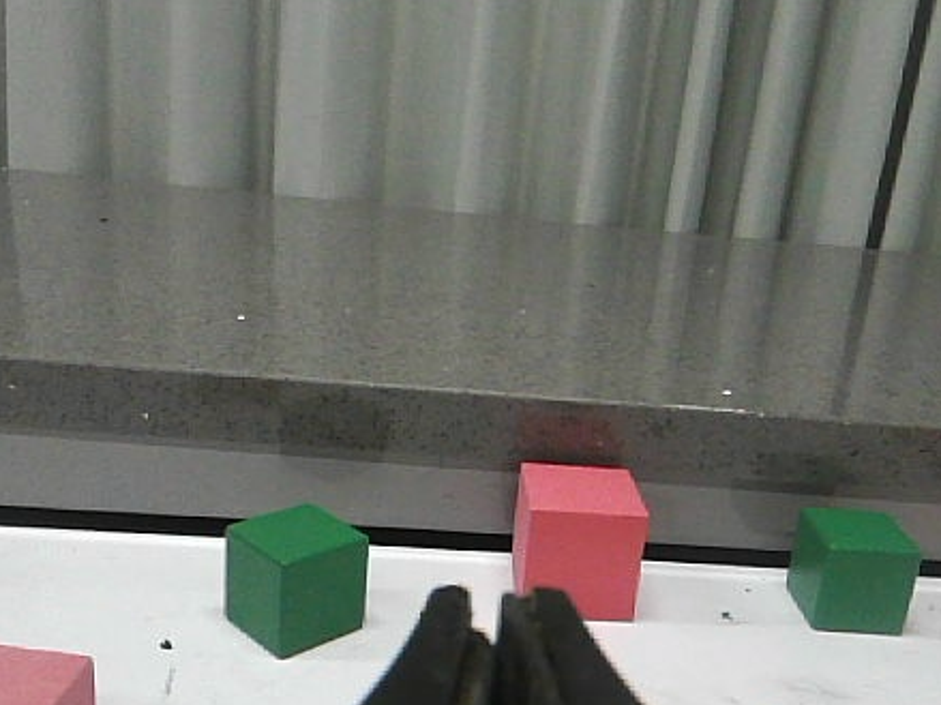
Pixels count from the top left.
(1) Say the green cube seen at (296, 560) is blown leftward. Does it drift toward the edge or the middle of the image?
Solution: the edge
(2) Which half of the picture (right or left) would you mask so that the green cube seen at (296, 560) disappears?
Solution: left
